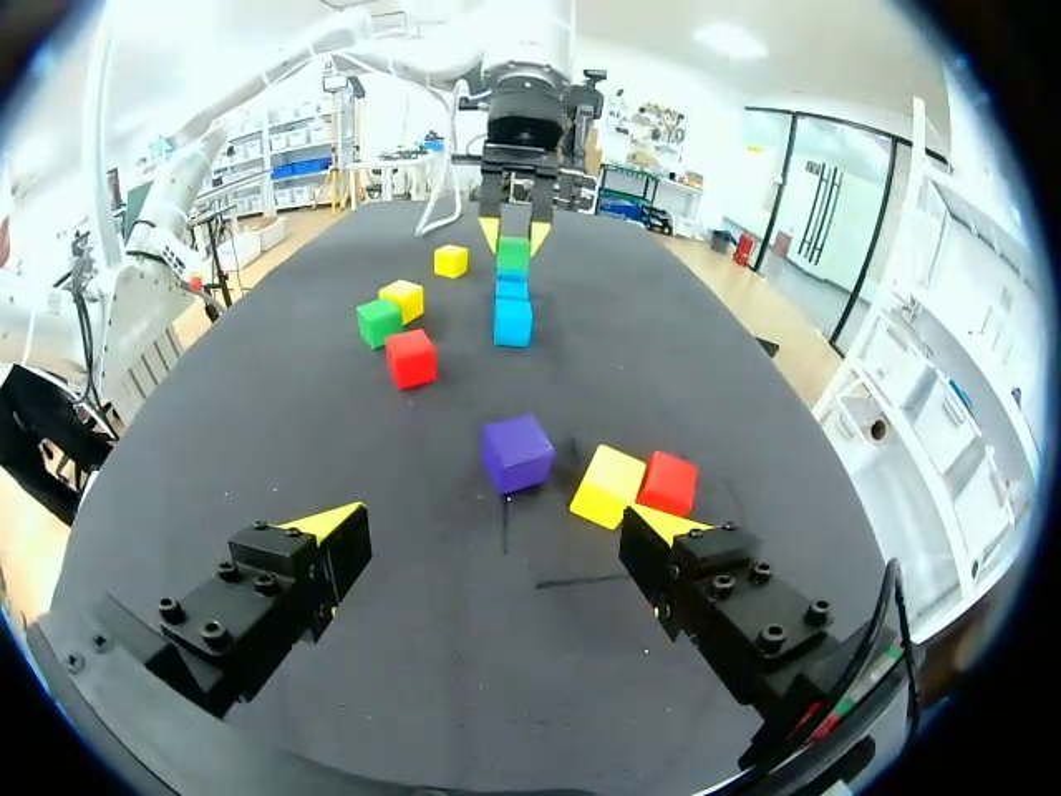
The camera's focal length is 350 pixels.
Looking at this photo, what's the depth of the green cube seen at (x=377, y=315)? Reply in plain English.
Close to 26.9 centimetres.
how wide the red cube seen at (x=410, y=349) is? Reply in plain English.
About 3.4 centimetres across.
From this vantage point, how far off is the red cube seen at (x=410, y=349)? Reply in plain English.
23.7 centimetres from the camera.
